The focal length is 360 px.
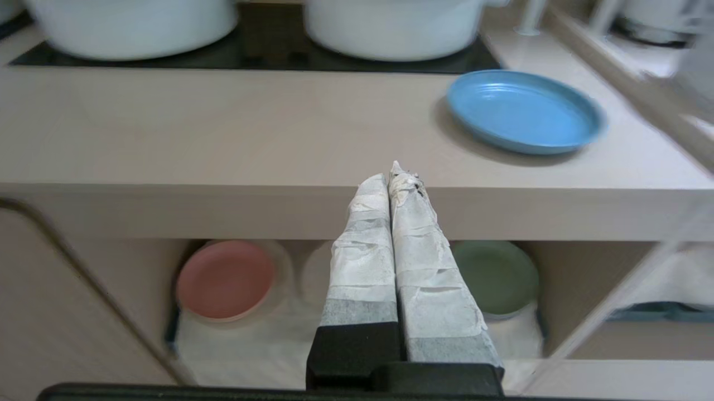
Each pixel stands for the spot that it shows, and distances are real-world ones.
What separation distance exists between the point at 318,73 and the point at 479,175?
298 millimetres

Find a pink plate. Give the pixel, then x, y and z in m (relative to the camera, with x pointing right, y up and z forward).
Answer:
[225, 278], at (-0.283, -0.162, 0.754)

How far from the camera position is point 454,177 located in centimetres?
38.7

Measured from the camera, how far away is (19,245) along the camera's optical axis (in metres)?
0.417

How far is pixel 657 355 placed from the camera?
0.747 m

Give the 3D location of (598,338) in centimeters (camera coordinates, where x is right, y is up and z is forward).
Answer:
(50.8, -29.1, 75.8)

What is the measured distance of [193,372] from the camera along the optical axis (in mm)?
721

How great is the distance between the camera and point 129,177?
0.371m

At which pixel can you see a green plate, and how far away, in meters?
(496, 276), 0.761 meters

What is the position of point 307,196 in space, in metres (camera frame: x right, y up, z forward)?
(-0.056, 0.006, 0.382)

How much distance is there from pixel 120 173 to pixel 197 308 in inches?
15.66

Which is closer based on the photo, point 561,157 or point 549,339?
point 561,157

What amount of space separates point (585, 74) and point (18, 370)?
3.741 ft

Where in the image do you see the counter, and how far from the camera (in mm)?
(222, 145), 415 mm

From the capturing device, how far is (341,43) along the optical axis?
1.908 feet

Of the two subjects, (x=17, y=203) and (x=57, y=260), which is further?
(x=57, y=260)

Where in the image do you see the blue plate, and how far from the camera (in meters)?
[524, 110], 0.487 meters

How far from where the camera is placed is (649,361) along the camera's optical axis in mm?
739

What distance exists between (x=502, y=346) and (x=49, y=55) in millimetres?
939

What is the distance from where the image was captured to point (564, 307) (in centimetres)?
67.6

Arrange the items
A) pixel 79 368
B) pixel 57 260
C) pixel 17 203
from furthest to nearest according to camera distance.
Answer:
pixel 79 368, pixel 57 260, pixel 17 203
